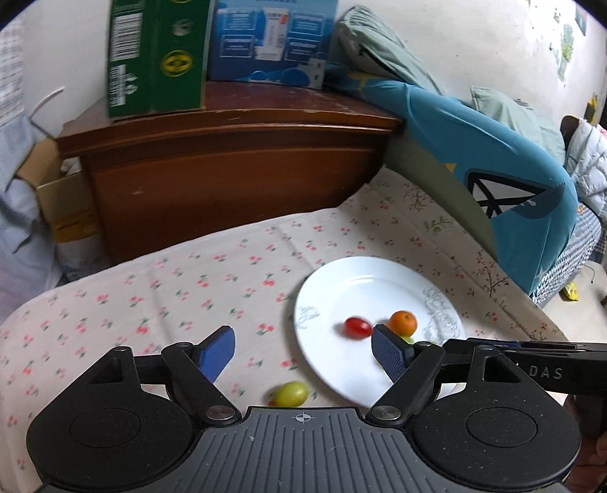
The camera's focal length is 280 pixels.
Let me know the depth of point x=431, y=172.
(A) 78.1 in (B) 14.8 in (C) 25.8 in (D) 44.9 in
(B) 14.8 in

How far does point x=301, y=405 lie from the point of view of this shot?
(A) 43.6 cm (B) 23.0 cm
(B) 23.0 cm

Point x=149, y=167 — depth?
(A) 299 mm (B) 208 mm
(A) 299 mm

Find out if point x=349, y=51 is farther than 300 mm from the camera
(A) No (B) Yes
(B) Yes

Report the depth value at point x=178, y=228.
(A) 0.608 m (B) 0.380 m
(B) 0.380 m

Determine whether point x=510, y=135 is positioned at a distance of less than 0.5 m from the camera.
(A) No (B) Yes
(B) Yes

